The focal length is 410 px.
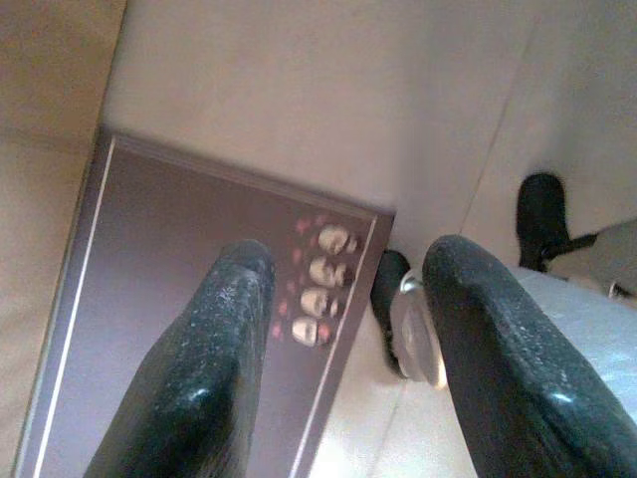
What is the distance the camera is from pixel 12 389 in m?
0.582

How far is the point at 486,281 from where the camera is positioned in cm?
7.4

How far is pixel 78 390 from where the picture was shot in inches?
24.76

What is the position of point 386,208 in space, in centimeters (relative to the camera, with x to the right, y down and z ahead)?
(9.7, -4.4, 59.4)

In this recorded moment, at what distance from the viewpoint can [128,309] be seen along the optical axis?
614 mm

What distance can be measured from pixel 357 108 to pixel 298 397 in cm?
44.9

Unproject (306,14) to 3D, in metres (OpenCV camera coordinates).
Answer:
(-0.022, -0.318, 0.563)

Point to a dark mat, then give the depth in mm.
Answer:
[200, 300], 67 mm

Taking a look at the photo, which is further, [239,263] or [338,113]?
[338,113]

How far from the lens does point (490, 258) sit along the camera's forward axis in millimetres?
83

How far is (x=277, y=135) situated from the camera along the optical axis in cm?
58.0

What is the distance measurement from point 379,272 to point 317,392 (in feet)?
0.708

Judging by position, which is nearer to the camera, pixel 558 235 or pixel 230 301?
pixel 230 301

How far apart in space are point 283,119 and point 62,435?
614mm

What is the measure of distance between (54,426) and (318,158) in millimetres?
600

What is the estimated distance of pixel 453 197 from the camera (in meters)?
0.589

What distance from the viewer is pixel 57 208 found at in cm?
53.9
